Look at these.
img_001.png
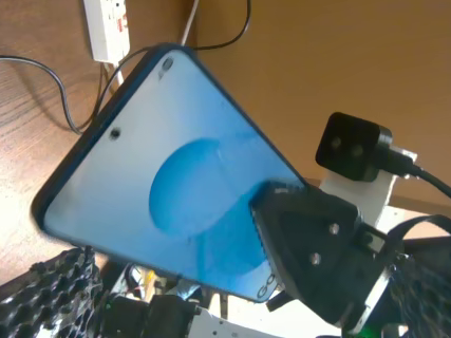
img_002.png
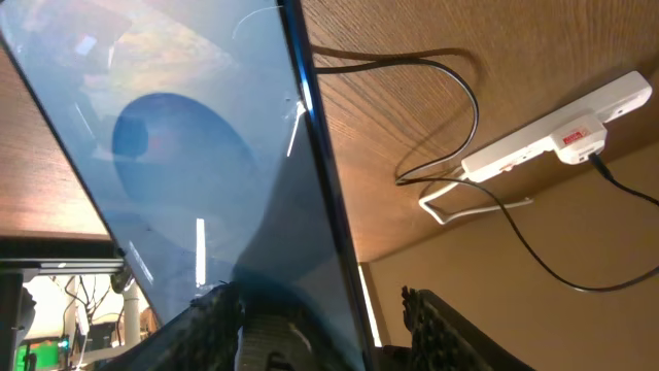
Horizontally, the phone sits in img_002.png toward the left.
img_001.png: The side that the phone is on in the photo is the left.
